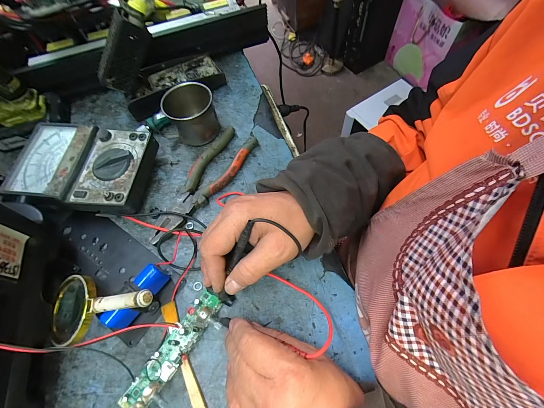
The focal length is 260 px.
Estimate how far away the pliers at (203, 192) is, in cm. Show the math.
Edge pixels: (150, 240), (257, 142)
Real size parallel to the image plane ≈ 19.8 cm
Size in the image = √((257 - 150)² + (240 - 142)²) = 145 px
Depth = focal length · real size / size in the image = 260 · 19.8 / 145 = 35.5 cm
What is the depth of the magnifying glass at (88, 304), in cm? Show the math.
Edge pixels: (53, 343), (152, 293)
Real size parallel to the image plane ≈ 10.9 cm
Size in the image = √((152 - 53)² + (343 - 293)²) = 111 px
Depth = focal length · real size / size in the image = 260 · 10.9 / 111 = 25.5 cm
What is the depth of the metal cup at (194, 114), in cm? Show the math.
Edge pixels: (175, 85), (213, 140)
Real size parallel to the image plane ≈ 9.6 cm
Size in the image = √((213 - 175)² + (140 - 85)²) = 67 px
Depth = focal length · real size / size in the image = 260 · 9.6 / 67 = 37.3 cm
